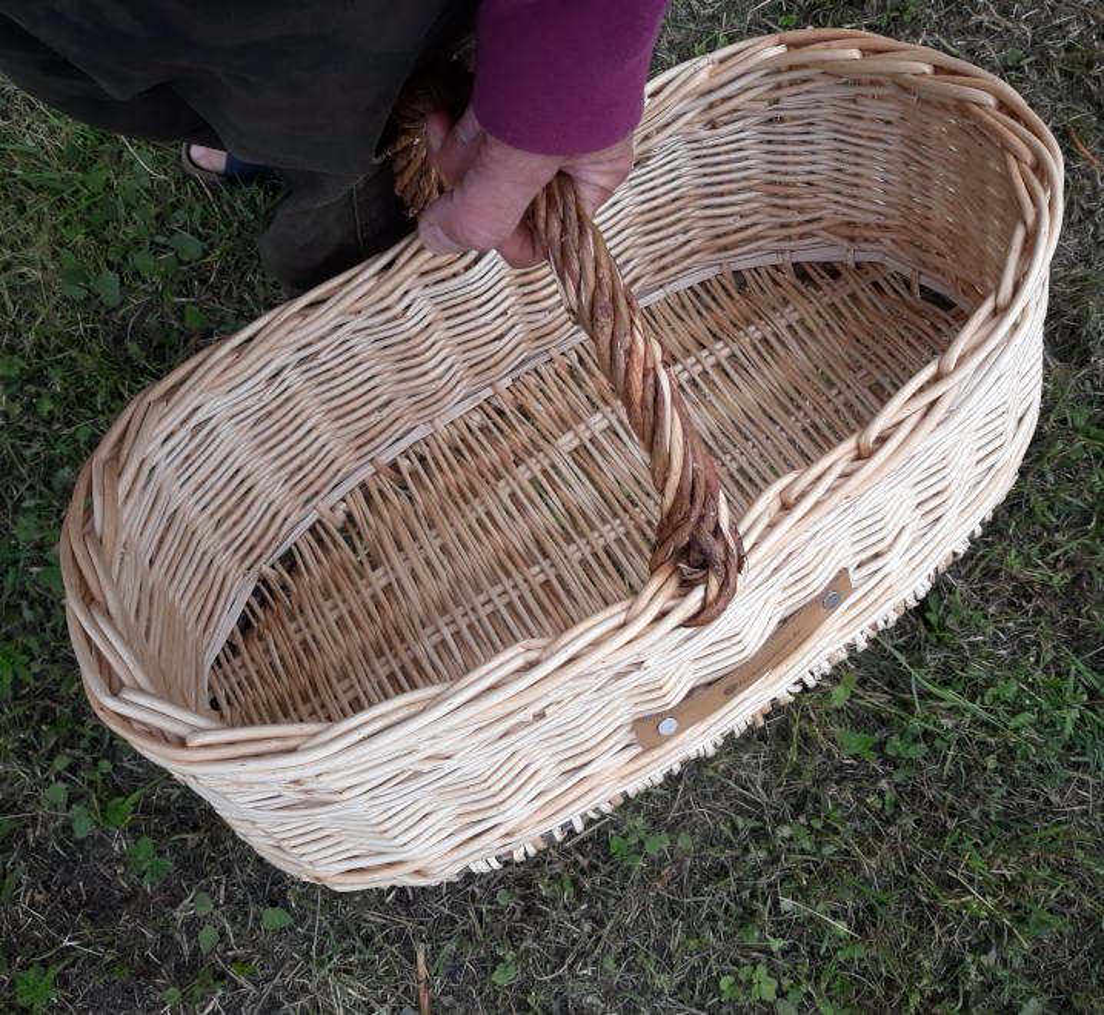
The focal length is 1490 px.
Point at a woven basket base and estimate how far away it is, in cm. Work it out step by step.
Position in the image: (560, 491)
Edges: (216, 694), (917, 288)
Span in pixels = sqrt((917 - 216)^2 + (694 - 288)^2) = 810 px
Real span ≈ 55.8 cm
Depth = focal length * real span / span in pixels = 1490 * 55.8 / 810 = 102.6 cm
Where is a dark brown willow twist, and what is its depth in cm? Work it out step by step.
Position in the image: (620, 360)
Edges: (426, 93), (740, 568)
Span in pixels = sqrt((740 - 426)^2 + (568 - 93)^2) = 569 px
Real span ≈ 29.5 cm
Depth = focal length * real span / span in pixels = 1490 * 29.5 / 569 = 77.2 cm
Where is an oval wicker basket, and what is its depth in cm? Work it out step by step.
Position in the image: (515, 500)
Edges: (139, 746), (1061, 169)
Span in pixels = sqrt((1061 - 139)^2 + (746 - 169)^2) = 1088 px
Real span ≈ 71.5 cm
Depth = focal length * real span / span in pixels = 1490 * 71.5 / 1088 = 97.9 cm
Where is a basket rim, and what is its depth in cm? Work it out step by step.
Position in the image: (660, 591)
Edges: (99, 714), (1060, 153)
Span in pixels = sqrt((1060 - 99)^2 + (714 - 153)^2) = 1113 px
Real span ≈ 60.9 cm
Depth = focal length * real span / span in pixels = 1490 * 60.9 / 1113 = 81.5 cm
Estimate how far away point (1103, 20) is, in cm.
121.4
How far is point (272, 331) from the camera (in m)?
0.935
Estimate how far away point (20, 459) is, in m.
1.127
